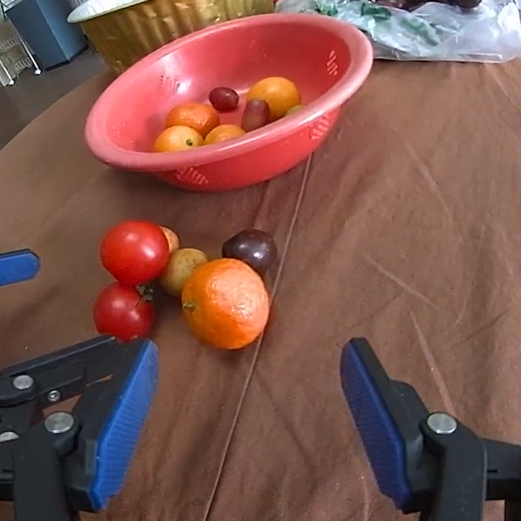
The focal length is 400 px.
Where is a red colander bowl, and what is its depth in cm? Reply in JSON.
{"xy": [218, 178], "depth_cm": 21.8}
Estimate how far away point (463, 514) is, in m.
0.048
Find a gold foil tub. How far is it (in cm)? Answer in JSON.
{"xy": [180, 2], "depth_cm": 30.7}
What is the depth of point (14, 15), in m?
1.895
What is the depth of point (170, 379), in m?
0.178
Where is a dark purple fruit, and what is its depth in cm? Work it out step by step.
Pixel: (250, 249)
Edge pixels: (231, 236), (276, 263)
Size in pixels = sqrt((276 - 231)^2 + (263 - 236)^2) = 52 px
True size: about 2.5 cm
Depth = focal length * true size / size in pixels = 400 * 2.5 / 52 = 19.2 cm
